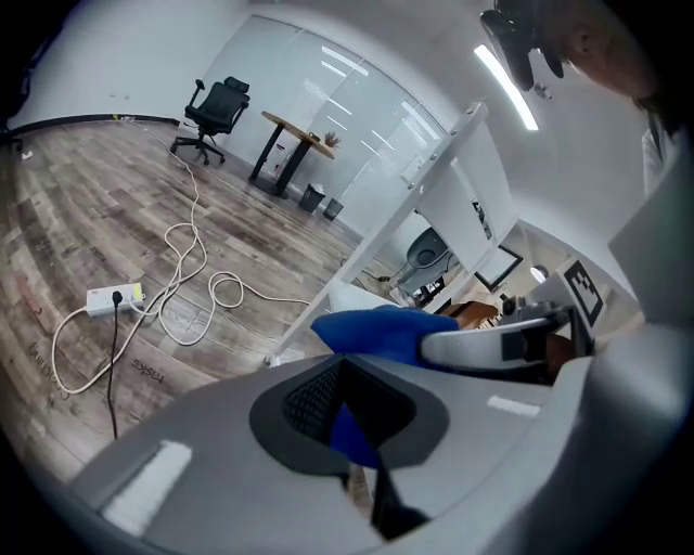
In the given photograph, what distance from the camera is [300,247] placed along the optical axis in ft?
4.070

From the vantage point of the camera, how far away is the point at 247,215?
108.5cm

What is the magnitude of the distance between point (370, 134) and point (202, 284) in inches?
111.42

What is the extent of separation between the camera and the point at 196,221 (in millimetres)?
704

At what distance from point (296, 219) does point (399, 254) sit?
7.714 feet

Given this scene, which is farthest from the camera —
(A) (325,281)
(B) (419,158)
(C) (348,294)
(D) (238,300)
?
(B) (419,158)

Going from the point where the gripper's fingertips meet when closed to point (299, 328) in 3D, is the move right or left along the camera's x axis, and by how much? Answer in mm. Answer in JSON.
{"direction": "left", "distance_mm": 113}

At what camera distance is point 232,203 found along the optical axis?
1063 mm

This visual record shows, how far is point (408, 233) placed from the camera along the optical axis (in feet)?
9.904

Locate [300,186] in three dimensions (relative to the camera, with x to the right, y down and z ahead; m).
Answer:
(-0.660, -1.406, 2.457)

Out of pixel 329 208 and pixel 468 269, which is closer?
pixel 468 269

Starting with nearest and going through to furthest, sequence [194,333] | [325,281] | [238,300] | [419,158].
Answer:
[194,333] < [238,300] < [325,281] < [419,158]

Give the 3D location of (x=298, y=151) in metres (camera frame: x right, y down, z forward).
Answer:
(-0.488, -1.399, 1.594)

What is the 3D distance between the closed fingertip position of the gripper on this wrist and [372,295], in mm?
246

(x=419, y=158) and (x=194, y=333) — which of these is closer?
(x=194, y=333)

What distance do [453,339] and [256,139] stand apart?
3.148 metres

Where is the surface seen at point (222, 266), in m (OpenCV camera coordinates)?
(-0.543, -0.030, 0.655)

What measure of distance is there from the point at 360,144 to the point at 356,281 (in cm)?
218.6

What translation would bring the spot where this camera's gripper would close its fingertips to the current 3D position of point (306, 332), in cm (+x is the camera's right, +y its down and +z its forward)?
(-16.5, 21.6, 59.2)

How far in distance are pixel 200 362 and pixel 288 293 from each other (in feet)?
1.671

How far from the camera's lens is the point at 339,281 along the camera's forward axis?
306 millimetres

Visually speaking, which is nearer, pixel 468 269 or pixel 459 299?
pixel 468 269

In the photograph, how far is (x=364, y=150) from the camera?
2185mm

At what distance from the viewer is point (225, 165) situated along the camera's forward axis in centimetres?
149.3

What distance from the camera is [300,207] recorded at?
2.009m

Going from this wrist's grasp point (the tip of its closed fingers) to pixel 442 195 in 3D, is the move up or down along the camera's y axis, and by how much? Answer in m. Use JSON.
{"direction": "up", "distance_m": 0.193}
